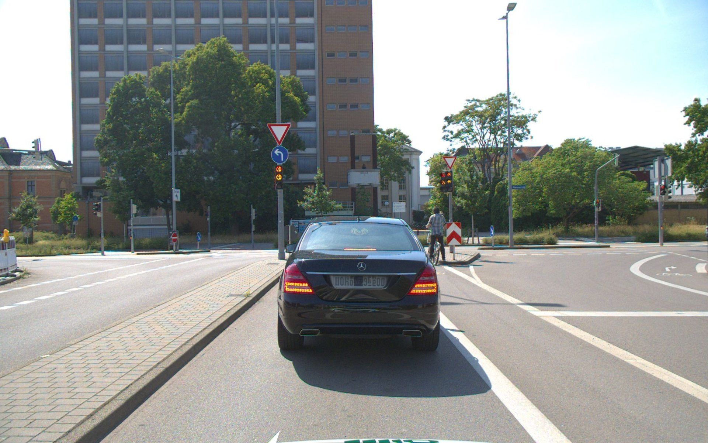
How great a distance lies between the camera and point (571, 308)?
10393 millimetres

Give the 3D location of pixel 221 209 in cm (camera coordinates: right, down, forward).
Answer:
(-1364, -74, 5867)

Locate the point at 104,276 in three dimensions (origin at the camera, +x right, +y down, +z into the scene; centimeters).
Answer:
(-753, 165, 1752)

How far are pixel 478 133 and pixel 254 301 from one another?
230 ft

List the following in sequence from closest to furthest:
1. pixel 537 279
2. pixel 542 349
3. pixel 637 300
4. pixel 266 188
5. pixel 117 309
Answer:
pixel 542 349 → pixel 117 309 → pixel 637 300 → pixel 537 279 → pixel 266 188

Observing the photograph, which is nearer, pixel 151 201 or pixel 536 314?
pixel 536 314

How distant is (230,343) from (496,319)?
13.7ft

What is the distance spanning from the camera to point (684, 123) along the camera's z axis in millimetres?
55019

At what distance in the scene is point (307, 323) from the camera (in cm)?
595

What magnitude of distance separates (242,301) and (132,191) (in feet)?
172

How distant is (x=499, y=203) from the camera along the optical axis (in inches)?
2703

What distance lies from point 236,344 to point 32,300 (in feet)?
24.2

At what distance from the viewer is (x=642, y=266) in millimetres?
18563

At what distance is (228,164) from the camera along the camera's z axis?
57.9 meters

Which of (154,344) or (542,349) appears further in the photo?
(542,349)

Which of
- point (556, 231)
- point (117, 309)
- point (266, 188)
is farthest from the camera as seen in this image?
point (266, 188)

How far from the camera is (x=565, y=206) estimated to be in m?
49.1

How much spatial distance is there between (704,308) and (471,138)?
69.2 metres

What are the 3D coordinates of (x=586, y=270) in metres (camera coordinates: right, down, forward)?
(6.78, 1.48, 17.79)

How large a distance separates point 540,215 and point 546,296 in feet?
171

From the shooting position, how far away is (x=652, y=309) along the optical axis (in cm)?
1023

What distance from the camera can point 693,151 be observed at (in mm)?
54846

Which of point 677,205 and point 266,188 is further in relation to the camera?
point 677,205
